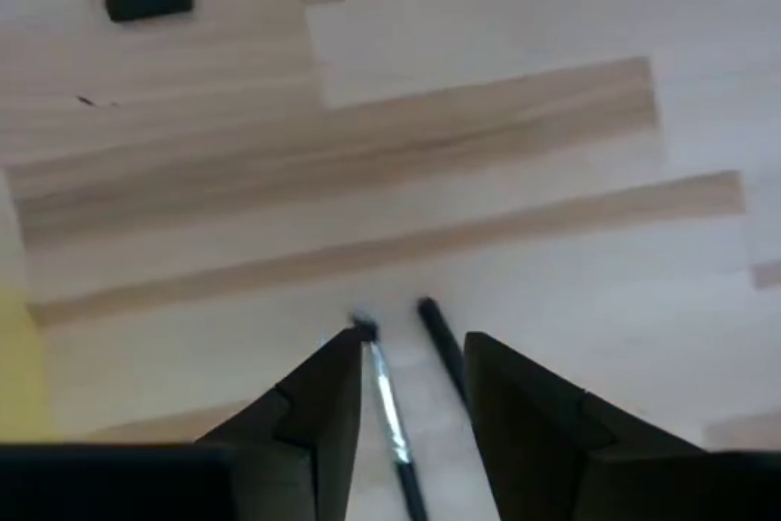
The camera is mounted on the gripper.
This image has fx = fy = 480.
Looking at the wrist feed, should the fingers be moved up or down to point at the brushes at (391,405)? Answer in a sentence.
The gripper should go down.
What is the remaining forward travel for the fingers to reach the brushes at (391,405)? Answer in a sentence.
The brushes at (391,405) are 0.039 m ahead.
Which way is the brushes at (391,405) from the fingertips, left or right, and how far? Tell me briefly.
0.003 m to the left or so.
